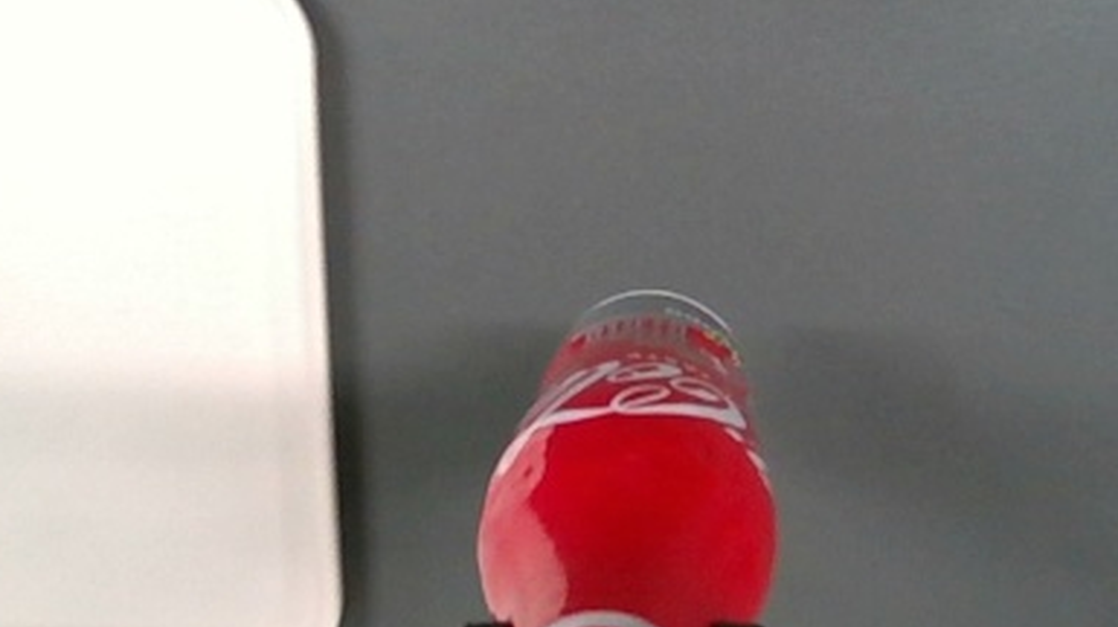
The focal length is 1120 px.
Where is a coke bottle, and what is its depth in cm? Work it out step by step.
Location: (631, 512)
Endpoints: (488, 603), (755, 615)
Size in pixels = √((755 − 488)² + (615 − 603)²) = 267 px
True size ≈ 4.3 cm
Distance = focal length × true size / size in pixels = 1120 × 4.3 / 267 = 18.0 cm
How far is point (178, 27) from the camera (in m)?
0.360
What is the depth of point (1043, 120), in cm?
36.1
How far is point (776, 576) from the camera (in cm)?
38.8
